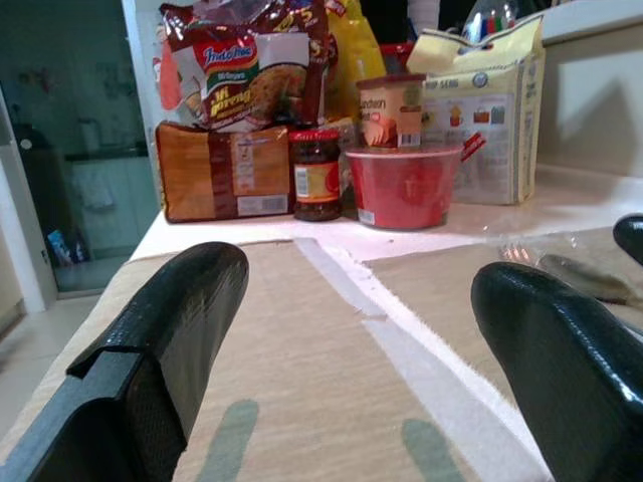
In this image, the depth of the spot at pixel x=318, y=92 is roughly 51.7 cm.
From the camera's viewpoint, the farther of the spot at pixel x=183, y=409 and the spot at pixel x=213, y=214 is the spot at pixel x=213, y=214.
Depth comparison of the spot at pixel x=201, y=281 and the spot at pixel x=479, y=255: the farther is the spot at pixel x=479, y=255.
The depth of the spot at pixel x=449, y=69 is 51.9 cm.
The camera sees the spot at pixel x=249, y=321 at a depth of 26.6 cm.
